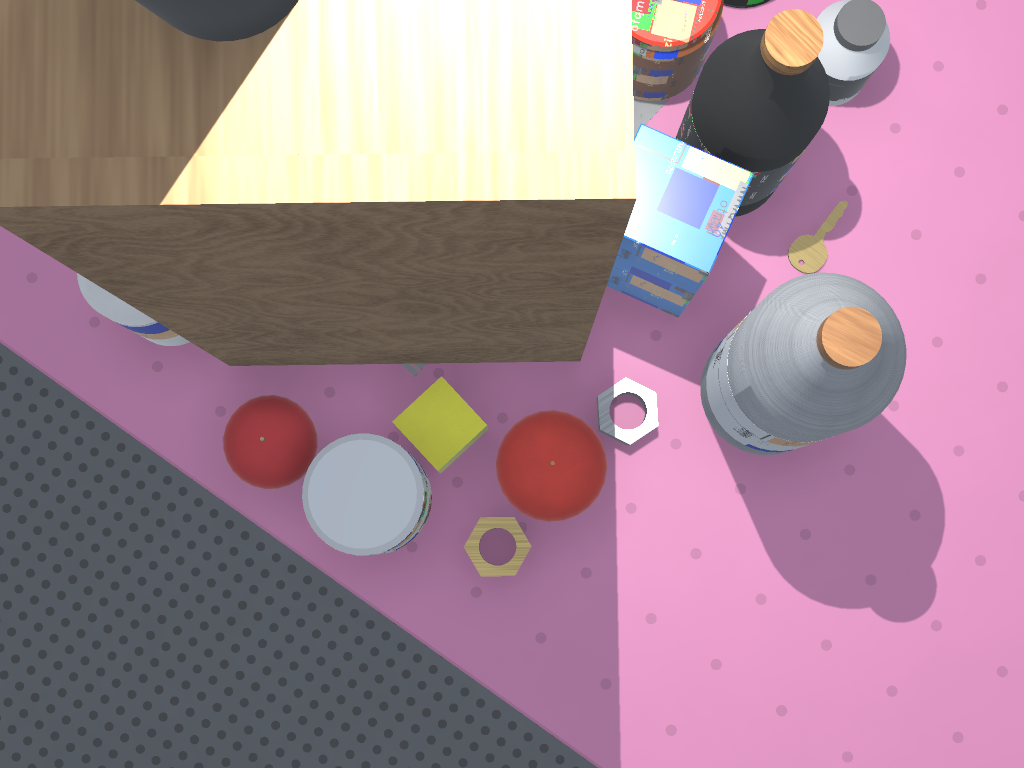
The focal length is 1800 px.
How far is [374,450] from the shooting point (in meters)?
1.09

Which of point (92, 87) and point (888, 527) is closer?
point (92, 87)

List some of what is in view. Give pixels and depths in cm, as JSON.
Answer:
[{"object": "bottle", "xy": [852, 46], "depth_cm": 111.3}, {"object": "key", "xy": [814, 244], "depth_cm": 120.9}]

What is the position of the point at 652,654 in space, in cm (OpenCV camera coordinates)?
(9.3, 17.9, 118.9)

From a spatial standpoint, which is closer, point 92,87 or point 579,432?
point 92,87

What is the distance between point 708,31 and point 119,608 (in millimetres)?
1121

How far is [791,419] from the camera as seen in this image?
964mm

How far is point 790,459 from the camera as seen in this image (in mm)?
1199

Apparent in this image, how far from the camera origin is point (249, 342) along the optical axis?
3.502ft

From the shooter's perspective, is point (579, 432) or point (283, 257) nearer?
point (283, 257)

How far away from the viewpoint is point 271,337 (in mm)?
1043

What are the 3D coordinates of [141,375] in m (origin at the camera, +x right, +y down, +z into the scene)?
(-0.248, -0.006, 1.206)

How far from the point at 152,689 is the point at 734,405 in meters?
1.09

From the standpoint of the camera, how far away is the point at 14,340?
3.964 ft

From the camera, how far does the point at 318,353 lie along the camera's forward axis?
1134 millimetres

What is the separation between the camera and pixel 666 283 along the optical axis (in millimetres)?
1100

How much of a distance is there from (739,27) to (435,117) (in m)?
0.63

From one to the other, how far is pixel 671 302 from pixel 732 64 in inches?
8.04
